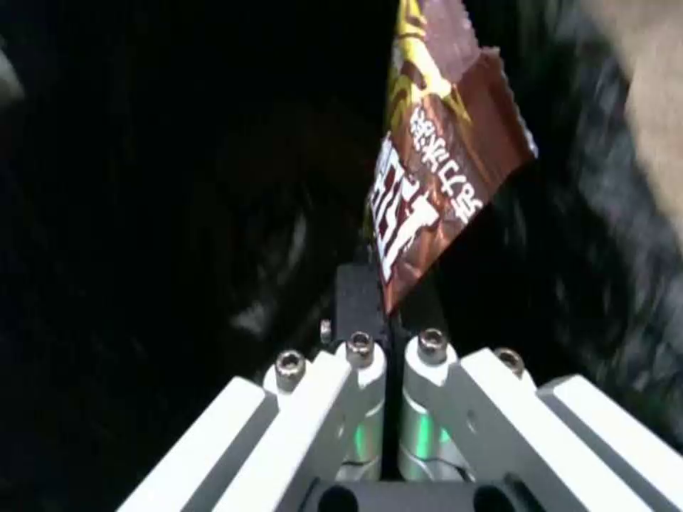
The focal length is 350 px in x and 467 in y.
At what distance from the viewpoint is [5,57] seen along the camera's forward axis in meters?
0.122

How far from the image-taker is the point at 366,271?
120 mm

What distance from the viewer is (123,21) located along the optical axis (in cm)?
15.7

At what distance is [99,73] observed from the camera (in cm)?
15.9

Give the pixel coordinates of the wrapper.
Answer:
[440, 177]

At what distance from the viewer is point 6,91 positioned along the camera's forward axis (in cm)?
12.8
